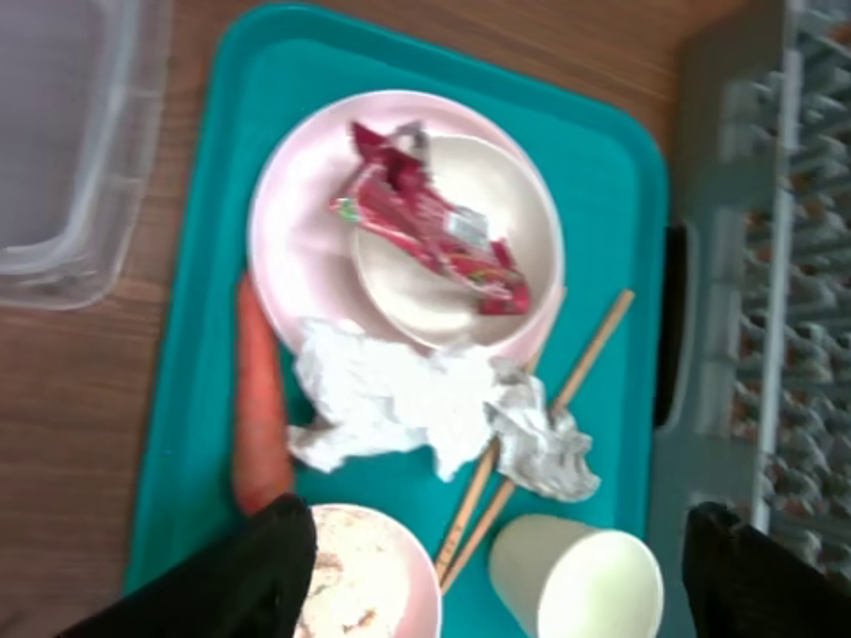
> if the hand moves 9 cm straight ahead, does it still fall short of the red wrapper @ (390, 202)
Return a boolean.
True
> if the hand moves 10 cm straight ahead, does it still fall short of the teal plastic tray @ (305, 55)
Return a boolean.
True
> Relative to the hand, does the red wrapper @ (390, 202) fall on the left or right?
Left.
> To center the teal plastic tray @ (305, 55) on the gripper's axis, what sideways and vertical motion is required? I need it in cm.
Left 11.4 cm and up 6.4 cm.
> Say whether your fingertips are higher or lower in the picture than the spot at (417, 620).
Higher.
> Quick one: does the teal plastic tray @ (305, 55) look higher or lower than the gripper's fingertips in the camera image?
Higher.
